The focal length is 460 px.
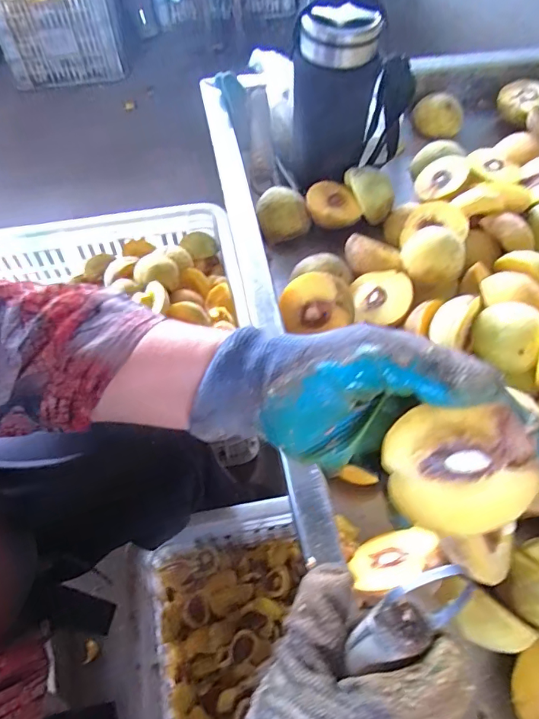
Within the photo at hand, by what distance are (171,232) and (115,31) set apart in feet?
3.412

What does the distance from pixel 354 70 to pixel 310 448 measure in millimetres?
403

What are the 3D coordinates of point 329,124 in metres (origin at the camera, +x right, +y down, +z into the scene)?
(0.066, -0.260, 0.532)

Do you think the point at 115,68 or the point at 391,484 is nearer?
the point at 391,484

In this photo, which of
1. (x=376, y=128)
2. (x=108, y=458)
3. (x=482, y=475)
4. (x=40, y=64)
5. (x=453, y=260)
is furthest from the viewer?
(x=40, y=64)

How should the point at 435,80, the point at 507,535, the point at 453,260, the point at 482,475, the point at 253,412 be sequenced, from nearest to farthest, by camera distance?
the point at 482,475 → the point at 253,412 → the point at 507,535 → the point at 453,260 → the point at 435,80

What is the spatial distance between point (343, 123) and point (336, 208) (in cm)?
9.0

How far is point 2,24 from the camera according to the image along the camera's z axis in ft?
4.360

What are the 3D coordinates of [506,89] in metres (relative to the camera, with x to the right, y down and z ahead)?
(0.321, -0.364, 0.653)

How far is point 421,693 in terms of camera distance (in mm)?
159

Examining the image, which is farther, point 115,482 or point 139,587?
point 139,587

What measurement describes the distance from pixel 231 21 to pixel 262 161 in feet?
5.160

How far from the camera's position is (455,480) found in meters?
0.207

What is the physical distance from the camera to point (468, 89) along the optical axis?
694 millimetres

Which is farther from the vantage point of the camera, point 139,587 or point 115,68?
point 115,68

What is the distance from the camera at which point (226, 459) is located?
78.6 cm

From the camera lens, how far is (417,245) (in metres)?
0.458

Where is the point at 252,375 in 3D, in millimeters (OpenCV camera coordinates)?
(-9, 9, 235)

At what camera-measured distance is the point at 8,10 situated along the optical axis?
130.9 cm

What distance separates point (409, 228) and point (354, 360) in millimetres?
336

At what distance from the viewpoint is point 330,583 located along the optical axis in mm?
194

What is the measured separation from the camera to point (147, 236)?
2.550 feet

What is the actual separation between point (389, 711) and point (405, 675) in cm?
1.3
